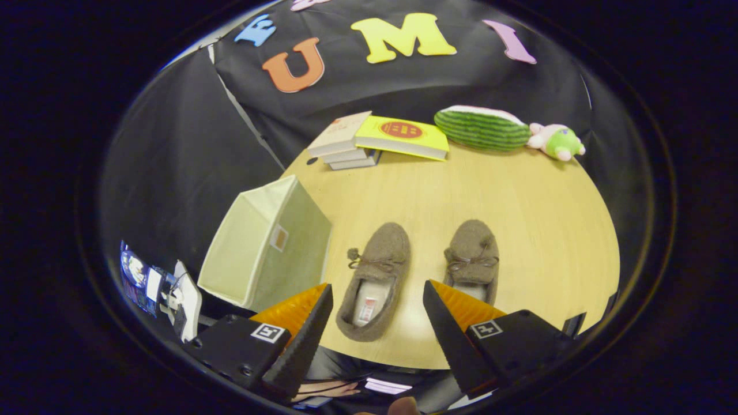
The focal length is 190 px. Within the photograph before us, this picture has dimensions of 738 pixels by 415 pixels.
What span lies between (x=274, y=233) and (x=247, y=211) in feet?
0.717

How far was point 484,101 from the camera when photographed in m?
0.527

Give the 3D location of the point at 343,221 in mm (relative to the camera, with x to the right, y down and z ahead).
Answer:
(-80, 18, 463)

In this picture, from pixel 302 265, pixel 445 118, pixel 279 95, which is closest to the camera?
pixel 302 265

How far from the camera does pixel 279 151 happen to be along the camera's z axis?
98.8 centimetres

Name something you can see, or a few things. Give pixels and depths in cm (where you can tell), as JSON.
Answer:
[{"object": "small plush toy", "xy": [558, 142]}, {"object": "storage box", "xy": [268, 244], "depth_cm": 23.9}, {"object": "desk", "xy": [519, 230], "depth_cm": 28.6}, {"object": "watermelon plush", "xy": [481, 128], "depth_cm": 39.2}]

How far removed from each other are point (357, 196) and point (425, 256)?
0.266 meters

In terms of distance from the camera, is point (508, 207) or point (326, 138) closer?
point (508, 207)

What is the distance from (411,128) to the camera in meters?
0.542

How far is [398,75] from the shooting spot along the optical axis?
20.87 inches

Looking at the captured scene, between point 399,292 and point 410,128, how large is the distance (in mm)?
538

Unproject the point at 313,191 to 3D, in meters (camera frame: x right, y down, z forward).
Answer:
(-0.210, -0.091, 0.606)

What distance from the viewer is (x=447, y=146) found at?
471 millimetres

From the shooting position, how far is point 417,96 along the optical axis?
594 mm

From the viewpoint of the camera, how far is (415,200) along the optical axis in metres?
0.429

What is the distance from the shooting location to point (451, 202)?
389mm

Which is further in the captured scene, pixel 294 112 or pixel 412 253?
pixel 294 112

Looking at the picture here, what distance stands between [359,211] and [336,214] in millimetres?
67
